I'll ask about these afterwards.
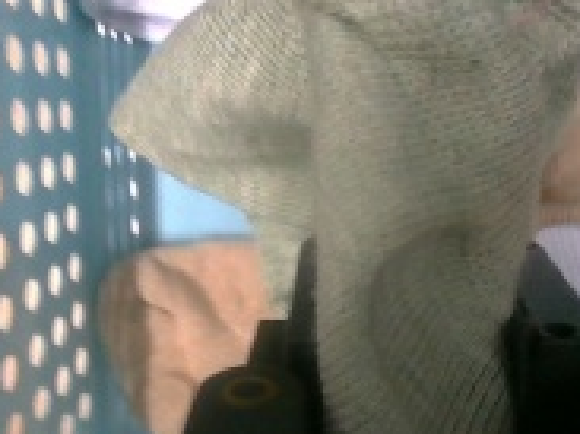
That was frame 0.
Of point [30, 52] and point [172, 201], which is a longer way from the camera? point [172, 201]
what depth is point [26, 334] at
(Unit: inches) 7.1
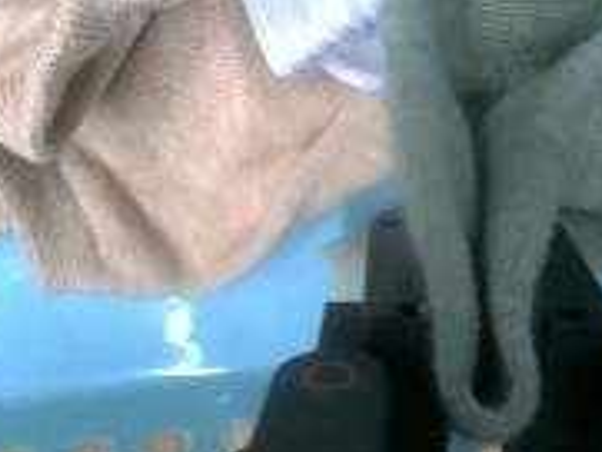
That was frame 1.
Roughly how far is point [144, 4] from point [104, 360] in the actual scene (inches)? 3.6
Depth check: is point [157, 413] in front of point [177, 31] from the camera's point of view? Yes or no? No.
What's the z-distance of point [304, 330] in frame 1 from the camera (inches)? 5.9
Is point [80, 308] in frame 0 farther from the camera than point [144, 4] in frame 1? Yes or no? Yes.
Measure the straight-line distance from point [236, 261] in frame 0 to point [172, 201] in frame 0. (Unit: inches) 1.1
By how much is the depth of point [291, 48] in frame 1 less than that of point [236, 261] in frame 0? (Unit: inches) 4.9
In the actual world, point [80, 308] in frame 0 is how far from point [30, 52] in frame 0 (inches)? 3.1
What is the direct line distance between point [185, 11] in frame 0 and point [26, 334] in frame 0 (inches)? 4.2
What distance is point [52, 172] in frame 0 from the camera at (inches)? 7.7
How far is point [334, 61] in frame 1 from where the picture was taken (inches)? 4.2
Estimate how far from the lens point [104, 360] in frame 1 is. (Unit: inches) 6.1
